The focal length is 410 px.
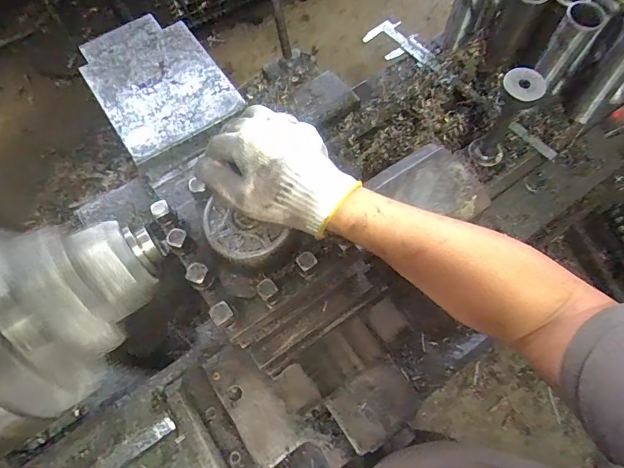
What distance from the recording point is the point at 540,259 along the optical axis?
344 millimetres

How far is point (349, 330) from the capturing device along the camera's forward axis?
20.72 inches

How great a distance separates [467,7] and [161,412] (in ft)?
2.445

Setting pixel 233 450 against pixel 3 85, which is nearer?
pixel 233 450

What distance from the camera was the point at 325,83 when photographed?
0.699 metres

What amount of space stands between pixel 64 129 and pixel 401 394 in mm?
1858

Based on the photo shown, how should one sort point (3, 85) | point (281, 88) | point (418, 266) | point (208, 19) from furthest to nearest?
point (3, 85) > point (208, 19) > point (281, 88) > point (418, 266)

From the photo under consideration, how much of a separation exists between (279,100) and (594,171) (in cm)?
59.7

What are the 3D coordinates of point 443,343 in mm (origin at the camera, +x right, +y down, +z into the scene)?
(174, 143, 536)

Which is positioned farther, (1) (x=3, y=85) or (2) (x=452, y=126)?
(1) (x=3, y=85)

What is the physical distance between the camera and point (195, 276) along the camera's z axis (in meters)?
0.359

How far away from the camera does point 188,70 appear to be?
2.138 feet

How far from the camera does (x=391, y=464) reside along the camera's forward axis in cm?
41.4

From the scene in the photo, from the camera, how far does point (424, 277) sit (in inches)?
14.20

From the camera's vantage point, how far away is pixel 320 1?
179.4 centimetres

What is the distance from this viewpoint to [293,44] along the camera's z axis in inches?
74.87

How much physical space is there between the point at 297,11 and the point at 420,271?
1.806 m

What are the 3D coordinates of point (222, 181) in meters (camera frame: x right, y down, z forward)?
(-0.074, -0.044, 0.351)

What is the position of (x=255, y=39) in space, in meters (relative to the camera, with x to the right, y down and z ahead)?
(-0.238, -0.839, 1.775)

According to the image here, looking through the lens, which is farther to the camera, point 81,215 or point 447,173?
point 81,215

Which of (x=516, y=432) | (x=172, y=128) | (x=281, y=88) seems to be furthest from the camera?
(x=516, y=432)

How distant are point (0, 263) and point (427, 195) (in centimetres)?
44.9

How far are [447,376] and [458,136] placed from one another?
1.246ft
